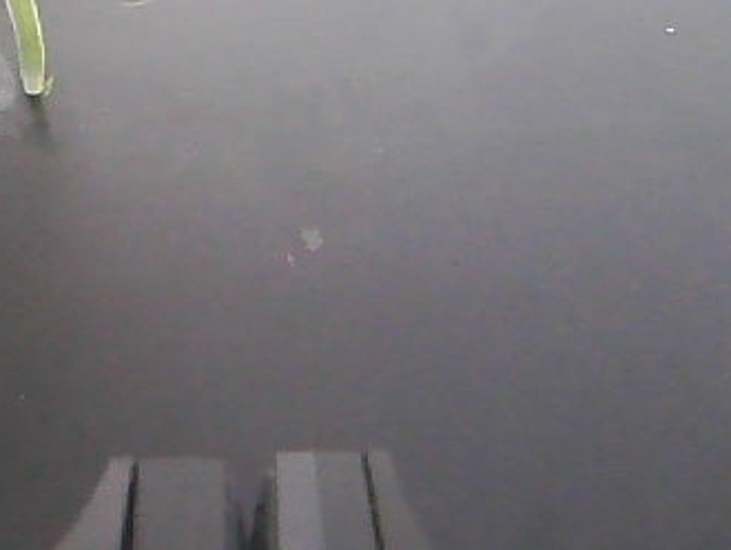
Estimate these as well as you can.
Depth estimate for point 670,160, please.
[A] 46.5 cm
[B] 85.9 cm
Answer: [A] 46.5 cm
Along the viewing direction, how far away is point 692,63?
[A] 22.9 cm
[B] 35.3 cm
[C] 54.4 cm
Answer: [C] 54.4 cm
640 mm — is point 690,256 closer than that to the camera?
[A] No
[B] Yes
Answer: [B] Yes
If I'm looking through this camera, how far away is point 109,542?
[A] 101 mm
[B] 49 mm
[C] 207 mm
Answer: [A] 101 mm
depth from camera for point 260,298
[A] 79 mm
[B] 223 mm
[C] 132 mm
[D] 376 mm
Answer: [D] 376 mm
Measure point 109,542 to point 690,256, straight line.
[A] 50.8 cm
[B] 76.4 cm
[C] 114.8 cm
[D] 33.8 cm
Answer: [D] 33.8 cm
